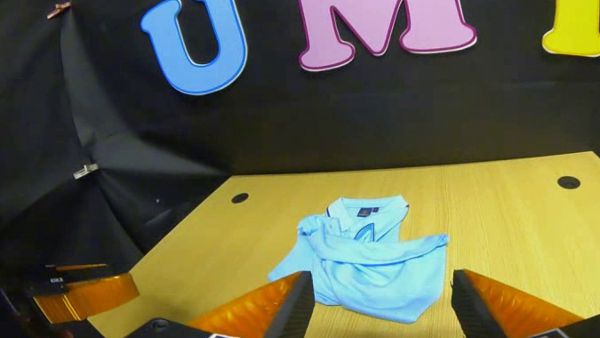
I want to know how far the table at (563, 250) is from the camera. Report lengths in centimetres. Number only.
27.7
If I drew a straight line from the surface at (204, 310) to the surface at (482, 41), how long would it be? Report lengths in centimetres. Number only.
78.0
How far into the scene is the shirt, counting from the camera? Report lengths in centimetres. Number only.
44.3
How much farther off is the surface at (555, 233) than the surface at (493, 293)? Report lengths in centimetres. Number only.
21.6
